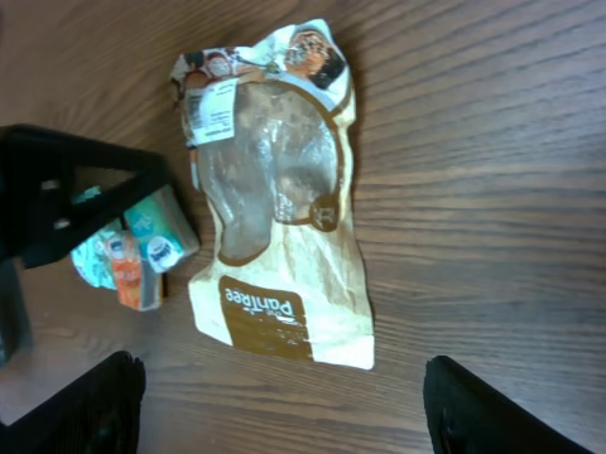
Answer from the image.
Depth to the point at (59, 49), please. Report lengths in centimetres. Just the number. Answer: 44.4
More than 50 cm between the camera and the point at (453, 242)? Yes or no? Answer: no
From where the camera sits, does the point at (508, 40) lie nearer than the point at (172, 150)? Yes or no? Answer: yes
how far away is the point at (3, 157) from the camera in this shot
Report lengths in centimetres. Just the number. Answer: 18.4
Tell me the distance from the viewpoint to the point at (166, 231). Report lengths in centimetres. Just the number. Answer: 34.2
How far are the point at (172, 150) and the point at (131, 220) from each other? Report lengths in centimetres. Just the number. Answer: 7.2
